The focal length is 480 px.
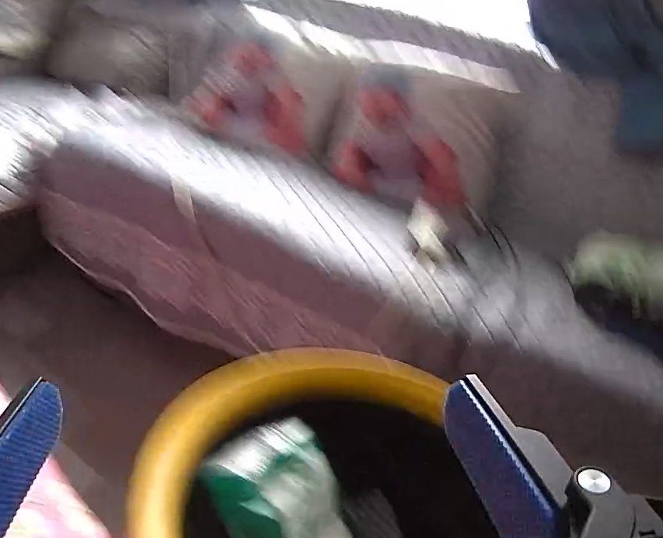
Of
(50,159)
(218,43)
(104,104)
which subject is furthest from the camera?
(218,43)

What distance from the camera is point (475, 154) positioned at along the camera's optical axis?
3.445 ft

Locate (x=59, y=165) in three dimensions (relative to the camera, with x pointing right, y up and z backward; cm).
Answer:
(-60.9, 23.2, -93.7)

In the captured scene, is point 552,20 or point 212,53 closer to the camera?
point 552,20

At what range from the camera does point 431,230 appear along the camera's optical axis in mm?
860

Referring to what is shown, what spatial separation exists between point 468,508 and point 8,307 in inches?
45.10

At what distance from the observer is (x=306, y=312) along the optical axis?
746mm

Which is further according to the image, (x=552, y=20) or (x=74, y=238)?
(x=552, y=20)

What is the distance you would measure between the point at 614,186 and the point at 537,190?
213 mm

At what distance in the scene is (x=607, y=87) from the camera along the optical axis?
1046mm

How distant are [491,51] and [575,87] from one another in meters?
0.249

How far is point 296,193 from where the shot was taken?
3.043 feet

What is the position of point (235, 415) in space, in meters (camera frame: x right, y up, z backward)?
(-0.062, -0.099, -0.305)

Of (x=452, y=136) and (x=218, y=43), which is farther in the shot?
(x=218, y=43)

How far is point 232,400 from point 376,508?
17.2cm

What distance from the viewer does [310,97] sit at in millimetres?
1143

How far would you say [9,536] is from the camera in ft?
0.507

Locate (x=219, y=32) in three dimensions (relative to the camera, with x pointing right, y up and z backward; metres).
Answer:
(-0.342, 0.767, -1.381)

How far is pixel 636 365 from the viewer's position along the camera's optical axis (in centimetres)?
66.4

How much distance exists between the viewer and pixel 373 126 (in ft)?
3.538

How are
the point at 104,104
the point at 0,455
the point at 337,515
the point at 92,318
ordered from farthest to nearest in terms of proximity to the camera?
the point at 104,104
the point at 92,318
the point at 337,515
the point at 0,455

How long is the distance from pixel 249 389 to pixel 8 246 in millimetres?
1032

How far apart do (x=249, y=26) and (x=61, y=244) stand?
2.612 feet
